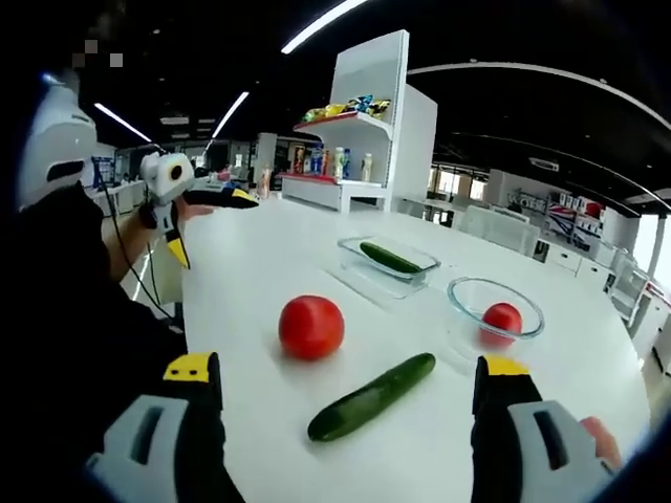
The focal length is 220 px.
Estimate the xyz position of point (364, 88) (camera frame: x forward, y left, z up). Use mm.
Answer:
(1240, -105, 1153)

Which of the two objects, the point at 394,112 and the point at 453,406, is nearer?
the point at 453,406

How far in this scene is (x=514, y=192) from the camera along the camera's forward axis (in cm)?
503.9

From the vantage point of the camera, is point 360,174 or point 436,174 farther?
point 436,174

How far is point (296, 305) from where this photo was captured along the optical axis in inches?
8.93

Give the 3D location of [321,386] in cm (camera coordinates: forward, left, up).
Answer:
(19.7, 2.9, -13.8)

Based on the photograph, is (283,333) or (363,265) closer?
(283,333)

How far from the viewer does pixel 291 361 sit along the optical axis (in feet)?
0.734

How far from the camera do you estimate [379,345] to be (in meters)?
0.267

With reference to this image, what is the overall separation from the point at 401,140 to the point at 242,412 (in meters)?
3.231

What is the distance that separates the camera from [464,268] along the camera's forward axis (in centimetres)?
56.3

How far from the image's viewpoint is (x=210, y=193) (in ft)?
0.971

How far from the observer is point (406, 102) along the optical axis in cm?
258.2

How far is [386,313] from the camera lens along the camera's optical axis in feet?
1.107

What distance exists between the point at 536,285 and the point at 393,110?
1.182 meters

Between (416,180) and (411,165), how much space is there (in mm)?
297

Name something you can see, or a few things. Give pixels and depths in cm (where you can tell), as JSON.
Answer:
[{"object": "cucumber", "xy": [389, 257], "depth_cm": 46.8}, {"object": "white shelf", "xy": [362, 137], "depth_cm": 128.1}, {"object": "round glass bowl", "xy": [461, 299]}, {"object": "rectangular glass container", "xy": [362, 269]}, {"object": "tomato", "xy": [502, 320], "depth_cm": 24.5}]

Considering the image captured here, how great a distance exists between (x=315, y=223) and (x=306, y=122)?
935mm
